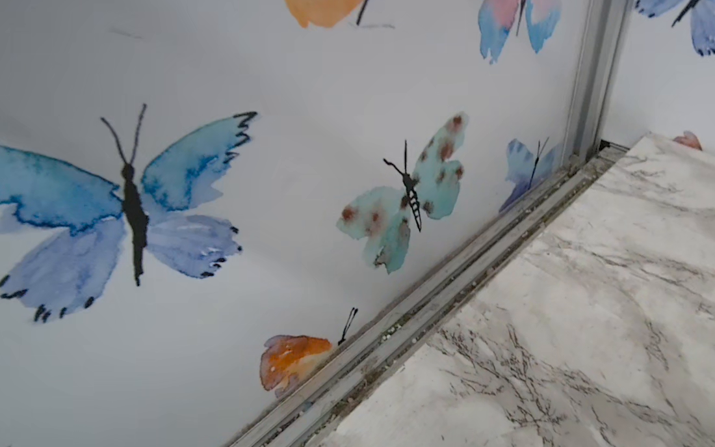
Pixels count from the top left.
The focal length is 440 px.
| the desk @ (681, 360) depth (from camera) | 26.6 centimetres. |
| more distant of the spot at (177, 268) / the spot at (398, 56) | The spot at (398, 56). |
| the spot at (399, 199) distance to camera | 38.4 centimetres. |
